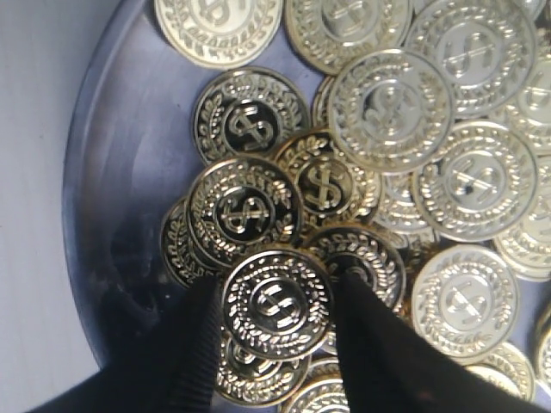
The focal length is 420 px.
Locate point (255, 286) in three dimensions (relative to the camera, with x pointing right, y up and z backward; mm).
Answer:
(-5, -26, -112)

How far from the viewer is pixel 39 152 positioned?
125 mm

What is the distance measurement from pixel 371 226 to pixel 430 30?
5.6 centimetres

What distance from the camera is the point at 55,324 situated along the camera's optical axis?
0.435 ft

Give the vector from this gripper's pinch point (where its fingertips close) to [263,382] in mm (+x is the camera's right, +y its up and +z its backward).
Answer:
(-4, -22, -4)

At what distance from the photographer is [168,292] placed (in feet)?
0.41

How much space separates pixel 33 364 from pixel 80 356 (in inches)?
0.61

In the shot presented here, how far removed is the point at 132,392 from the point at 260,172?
6.6cm

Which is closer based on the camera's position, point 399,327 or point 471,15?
point 399,327

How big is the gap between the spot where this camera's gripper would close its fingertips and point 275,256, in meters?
0.02

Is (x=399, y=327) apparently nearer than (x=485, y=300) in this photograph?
Yes

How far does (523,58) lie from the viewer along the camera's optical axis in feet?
0.37

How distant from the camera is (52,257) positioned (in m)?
0.13

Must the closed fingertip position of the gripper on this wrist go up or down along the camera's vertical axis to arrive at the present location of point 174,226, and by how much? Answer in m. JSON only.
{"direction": "up", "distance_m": 0.023}

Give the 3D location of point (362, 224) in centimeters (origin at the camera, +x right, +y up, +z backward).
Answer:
(2.5, -1.0, -12.3)

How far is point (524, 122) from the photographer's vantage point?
4.64 inches

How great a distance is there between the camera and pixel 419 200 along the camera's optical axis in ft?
0.40

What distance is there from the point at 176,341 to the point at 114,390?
0.69 inches

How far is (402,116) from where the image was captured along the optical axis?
114 millimetres

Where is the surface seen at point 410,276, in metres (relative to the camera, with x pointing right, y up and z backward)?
(0.040, -0.025, -0.125)

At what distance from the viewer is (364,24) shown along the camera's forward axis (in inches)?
4.55

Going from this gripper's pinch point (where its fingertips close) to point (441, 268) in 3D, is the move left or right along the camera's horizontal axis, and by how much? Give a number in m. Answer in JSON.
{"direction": "right", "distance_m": 0.046}

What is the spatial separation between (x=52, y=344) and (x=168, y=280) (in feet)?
0.14

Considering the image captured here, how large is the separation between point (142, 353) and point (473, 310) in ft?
0.31
